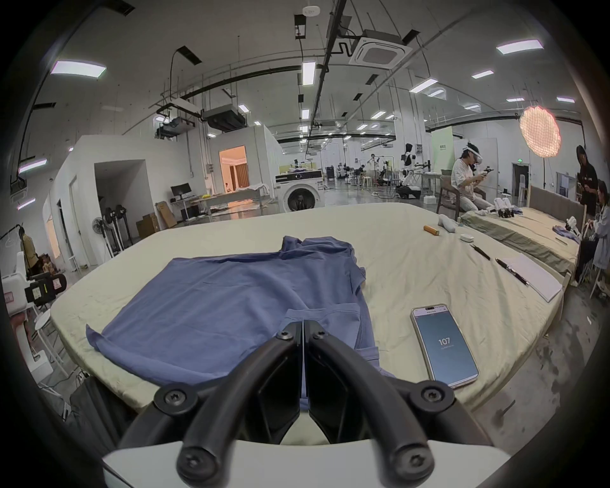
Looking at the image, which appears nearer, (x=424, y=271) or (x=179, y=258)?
(x=424, y=271)

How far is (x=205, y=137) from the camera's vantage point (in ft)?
18.438

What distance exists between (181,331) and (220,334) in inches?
3.63

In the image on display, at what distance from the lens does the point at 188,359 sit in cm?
21.3

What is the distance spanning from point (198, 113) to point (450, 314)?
718.9 centimetres

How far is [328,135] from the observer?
288.54 inches

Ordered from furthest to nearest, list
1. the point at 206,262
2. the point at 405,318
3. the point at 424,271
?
the point at 206,262 > the point at 424,271 > the point at 405,318

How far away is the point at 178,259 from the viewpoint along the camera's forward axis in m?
0.592

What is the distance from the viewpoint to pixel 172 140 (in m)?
4.877

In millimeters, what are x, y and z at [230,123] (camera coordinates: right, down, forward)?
(-2665, -4324, 5173)

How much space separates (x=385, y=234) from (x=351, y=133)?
8608mm

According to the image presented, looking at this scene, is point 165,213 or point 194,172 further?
point 194,172

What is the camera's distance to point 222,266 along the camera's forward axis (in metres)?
0.514

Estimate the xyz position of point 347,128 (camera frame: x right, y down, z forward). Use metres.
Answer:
(2.038, -5.587, 7.396)

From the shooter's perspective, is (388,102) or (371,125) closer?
(388,102)

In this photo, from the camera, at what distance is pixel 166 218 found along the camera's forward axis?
4555 mm

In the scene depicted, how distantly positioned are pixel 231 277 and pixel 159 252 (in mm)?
611

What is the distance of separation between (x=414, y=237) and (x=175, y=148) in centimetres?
761.2

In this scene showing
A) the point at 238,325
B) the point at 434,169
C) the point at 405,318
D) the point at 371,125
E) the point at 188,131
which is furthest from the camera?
the point at 371,125

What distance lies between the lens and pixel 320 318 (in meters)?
0.268

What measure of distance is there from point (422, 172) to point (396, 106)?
3.595m

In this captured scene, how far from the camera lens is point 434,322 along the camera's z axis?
225 millimetres

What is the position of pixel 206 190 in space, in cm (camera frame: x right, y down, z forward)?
(-376.8, -206.4, 607.8)
